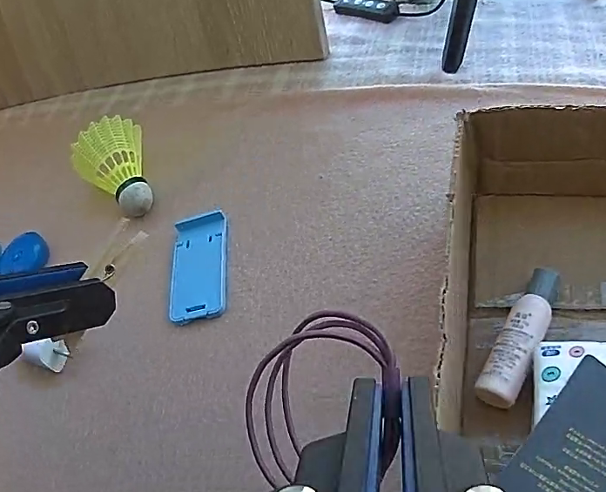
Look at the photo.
(1) Does the gap between the lens and pixel (x=276, y=336) exceed 18 inches?
Solution: no
(2) For this image, determine the depth of pixel (x=108, y=259).
Solution: 14.8 inches
(3) Is the camera more than 6 inches away from pixel (x=535, y=273)?
Solution: yes
(4) Is the separation between pixel (x=506, y=226) and the camera under 20 inches?
Solution: yes
(5) Please give distance of pixel (x=276, y=336) from pixel (x=506, y=226).
Solution: 5.6 inches
(6) If you measured straight from pixel (x=172, y=432) to pixel (x=502, y=16) with a ruler, what would you get?
Solution: 17.0 inches
